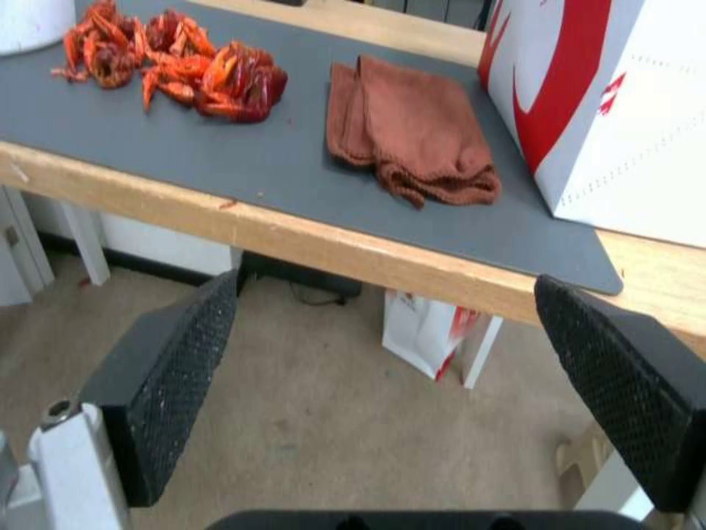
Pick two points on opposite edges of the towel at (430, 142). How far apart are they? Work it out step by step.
True size ~ 14.9 cm
Opposite edges: (326, 114), (493, 159)
Apparent size = sqrt((493 - 326)**2 + (159 - 114)**2) = 173 px
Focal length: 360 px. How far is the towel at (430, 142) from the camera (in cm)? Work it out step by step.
Distance = focal length * true size / apparent size = 360 * 14.9 / 173 = 31.0 cm
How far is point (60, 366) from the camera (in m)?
1.009
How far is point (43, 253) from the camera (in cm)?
113.8
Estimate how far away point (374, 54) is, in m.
0.505
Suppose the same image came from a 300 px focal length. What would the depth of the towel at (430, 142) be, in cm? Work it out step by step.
Distance = focal length * true size / apparent size = 300 * 14.9 / 173 = 25.8 cm
